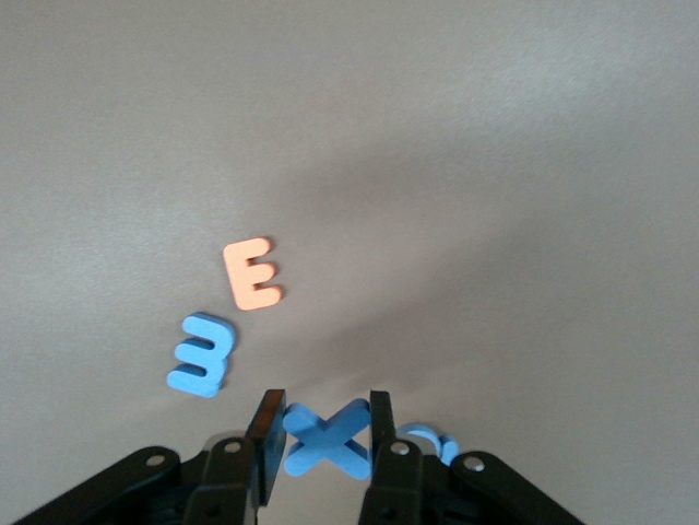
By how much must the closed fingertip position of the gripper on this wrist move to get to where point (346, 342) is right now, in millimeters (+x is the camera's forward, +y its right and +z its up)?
(46, 7, 25)

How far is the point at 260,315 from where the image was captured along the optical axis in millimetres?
205

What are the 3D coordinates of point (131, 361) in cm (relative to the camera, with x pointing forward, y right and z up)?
(20.4, -10.7, -4.6)

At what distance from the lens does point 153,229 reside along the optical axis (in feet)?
0.643

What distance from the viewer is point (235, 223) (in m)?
0.198

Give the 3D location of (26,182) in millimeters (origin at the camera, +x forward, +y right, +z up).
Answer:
(189, -147, 38)

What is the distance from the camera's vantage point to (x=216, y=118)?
0.629 ft

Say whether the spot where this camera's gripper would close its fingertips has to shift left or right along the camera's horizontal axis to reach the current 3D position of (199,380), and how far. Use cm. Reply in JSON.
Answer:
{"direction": "left", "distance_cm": 6.3}

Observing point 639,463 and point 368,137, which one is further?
point 639,463

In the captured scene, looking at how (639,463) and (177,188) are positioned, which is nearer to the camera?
(177,188)

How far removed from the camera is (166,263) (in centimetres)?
19.9

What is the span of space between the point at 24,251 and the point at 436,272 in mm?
193

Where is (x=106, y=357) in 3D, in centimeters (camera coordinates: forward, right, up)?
(20.2, -11.9, -4.3)

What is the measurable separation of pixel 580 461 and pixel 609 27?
22.1cm

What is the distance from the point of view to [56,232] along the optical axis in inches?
7.60

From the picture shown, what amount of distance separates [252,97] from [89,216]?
93 mm

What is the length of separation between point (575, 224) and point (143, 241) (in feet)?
0.688

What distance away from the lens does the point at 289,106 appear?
0.634 ft

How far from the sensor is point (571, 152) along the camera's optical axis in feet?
0.676

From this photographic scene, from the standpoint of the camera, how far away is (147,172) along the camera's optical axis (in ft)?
0.631

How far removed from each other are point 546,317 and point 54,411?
0.249m

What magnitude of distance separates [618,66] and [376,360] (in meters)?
0.185

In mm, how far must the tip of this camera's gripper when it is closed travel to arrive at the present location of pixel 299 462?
17

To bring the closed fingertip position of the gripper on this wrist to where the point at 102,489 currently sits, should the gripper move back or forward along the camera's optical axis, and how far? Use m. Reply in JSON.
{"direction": "back", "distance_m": 0.067}

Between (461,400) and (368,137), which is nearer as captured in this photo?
(368,137)
